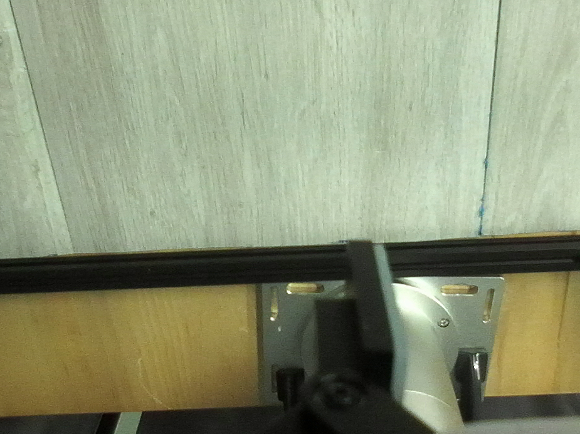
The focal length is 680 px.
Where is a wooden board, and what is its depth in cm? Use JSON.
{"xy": [259, 64], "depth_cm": 44.4}
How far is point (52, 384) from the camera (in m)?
0.585
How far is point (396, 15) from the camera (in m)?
0.428
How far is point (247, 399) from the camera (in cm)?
58.8
